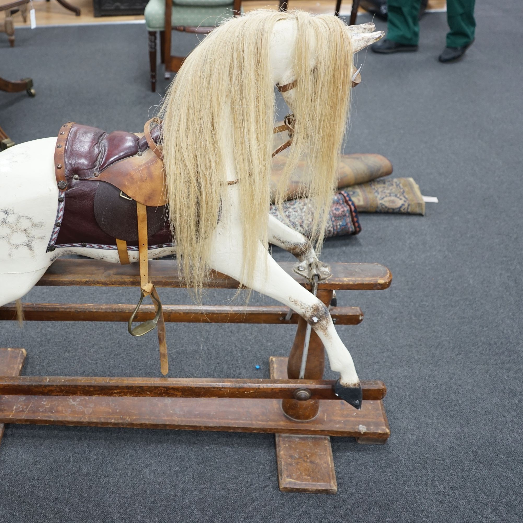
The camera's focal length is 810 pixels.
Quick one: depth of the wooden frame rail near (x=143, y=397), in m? 2.07 metres
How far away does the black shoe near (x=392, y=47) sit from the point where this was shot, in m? 4.14 metres
